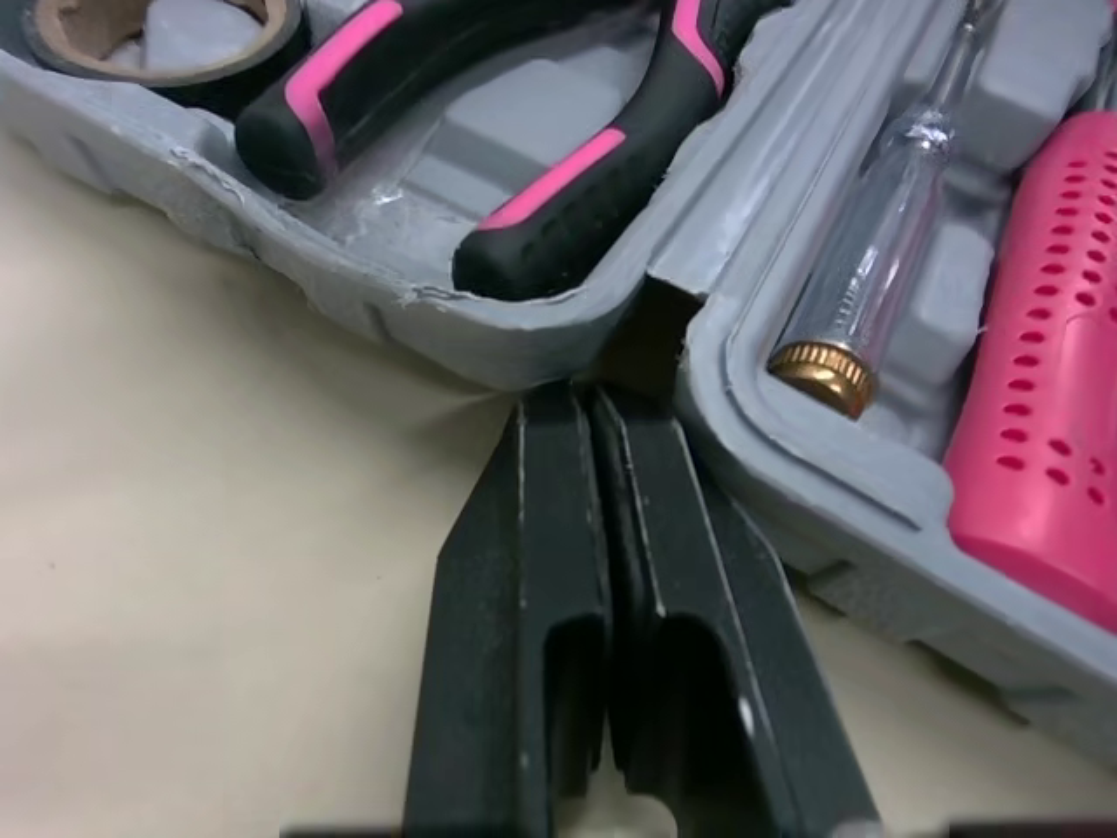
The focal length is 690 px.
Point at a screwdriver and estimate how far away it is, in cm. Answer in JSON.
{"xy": [840, 330], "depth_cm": 8.8}
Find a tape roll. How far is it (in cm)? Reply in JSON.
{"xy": [72, 35], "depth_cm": 10.7}
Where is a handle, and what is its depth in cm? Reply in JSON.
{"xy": [545, 240], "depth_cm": 8.8}
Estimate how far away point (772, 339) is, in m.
0.09
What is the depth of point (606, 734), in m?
0.07
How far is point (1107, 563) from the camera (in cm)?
7.0
